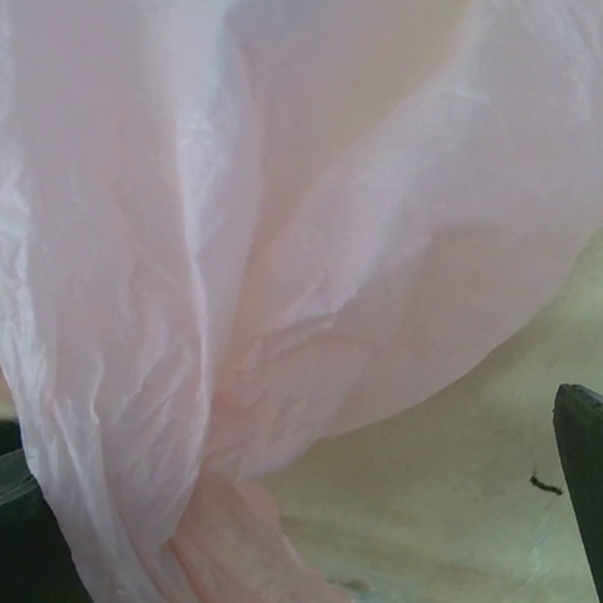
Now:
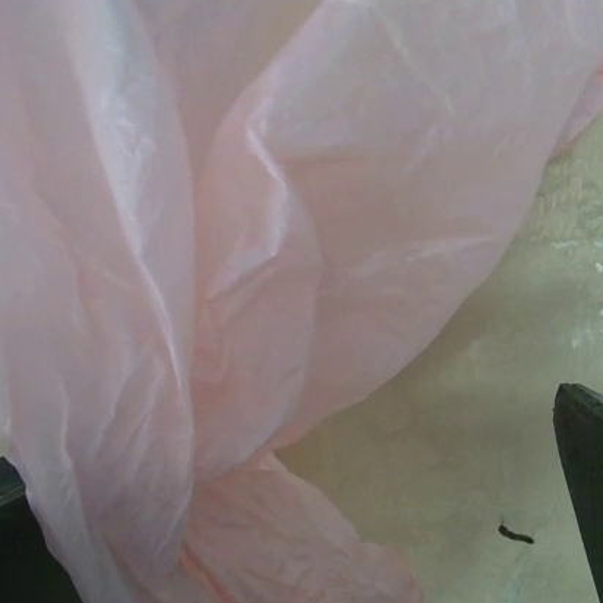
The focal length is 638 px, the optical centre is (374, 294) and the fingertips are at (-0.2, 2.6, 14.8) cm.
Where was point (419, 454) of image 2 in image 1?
[461, 408]
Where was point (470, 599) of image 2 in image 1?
[501, 541]
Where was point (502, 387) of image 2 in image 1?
[543, 348]
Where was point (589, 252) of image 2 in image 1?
out of view
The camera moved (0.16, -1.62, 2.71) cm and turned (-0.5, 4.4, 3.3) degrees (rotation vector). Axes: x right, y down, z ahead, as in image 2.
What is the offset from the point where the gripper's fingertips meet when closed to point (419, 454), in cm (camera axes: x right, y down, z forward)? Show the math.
In image 1: (461, 408)
Lens distortion: small
With the camera's turn undone = (461, 408) rotated by (0.5, -4.4, -3.3) degrees = (418, 398)
Parallax in y = 398 − 454 = -56 px
Pixels from centre = 398 − 294 = 104 px
Depth = (focal length × move down − pixels from centre × move ahead) ÷ parallax = (638 × (-1.62) − 104 × 2.71) ÷ (-56) = (-1033.56 − 281.84) ÷ (-56) = -1315.4 ÷ (-56) = 23.5 cm
Right of the camera = (x − centre x) × depth ÷ focal length = (419 − 374) × 23.5 ÷ 638 = 1.7 cm
Down from the camera = (y − centre y) × depth ÷ focal length = (454 − 294) × 23.5 ÷ 638 = 5.9 cm
Offset = (right, down, depth) − fingertips = (1.7, 5.9, 23.5) − (-0.2, 2.6, 14.8) = (1.9, 3.3, 8.7) cm
Is that point where the fingertips would close? no
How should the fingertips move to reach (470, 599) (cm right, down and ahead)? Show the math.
In image 1: (501, 541)
Lens distortion: small
With the camera's turn undone = (501, 541) rotated by (0.5, -4.4, -3.3) degrees = (464, 525)
Parallax in y = 525 − 599 = -74 px
Pixels from centre = 525 − 294 = 231 px
Depth = (focal length × move down − pixels from centre × move ahead) ÷ parallax = (638 × (-1.62) − 231 × 2.71) ÷ (-74) = (-1033.56 − 626.01) ÷ (-74) = -1659.57 ÷ (-74) = 22.4 cm
Right of the camera = (x − centre x) × depth ÷ focal length = (470 − 374) × 22.4 ÷ 638 = 3.4 cm
Down from the camera = (y − centre y) × depth ÷ focal length = (599 − 294) × 22.4 ÷ 638 = 10.7 cm
Offset = (right, down, depth) − fingertips = (3.4, 10.7, 22.4) − (-0.2, 2.6, 14.8) = (3.6, 8.1, 7.6) cm
Is that point where the fingertips would close? no
